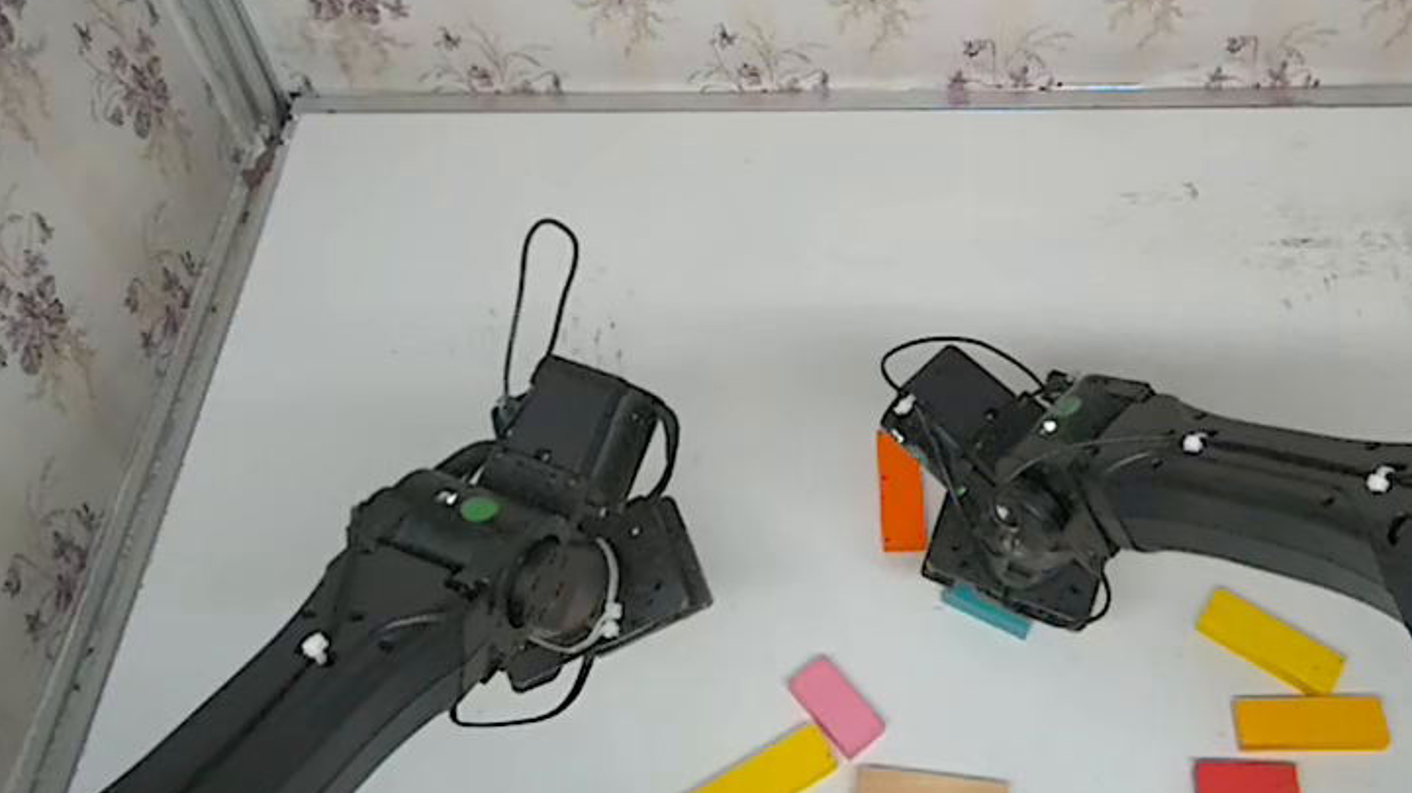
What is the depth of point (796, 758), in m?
0.871
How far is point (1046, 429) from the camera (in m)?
0.705
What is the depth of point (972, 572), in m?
0.847
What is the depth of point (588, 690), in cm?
71.0
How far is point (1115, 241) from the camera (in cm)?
114.7
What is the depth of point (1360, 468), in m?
0.563
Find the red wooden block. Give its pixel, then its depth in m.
(1266, 786), 0.855 m
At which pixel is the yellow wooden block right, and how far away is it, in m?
(1236, 625), 0.910 m
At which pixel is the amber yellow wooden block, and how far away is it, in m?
(1258, 719), 0.888 m
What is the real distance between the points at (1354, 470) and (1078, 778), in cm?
38.4
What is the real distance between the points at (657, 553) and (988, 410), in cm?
19.1
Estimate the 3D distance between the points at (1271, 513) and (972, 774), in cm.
37.0
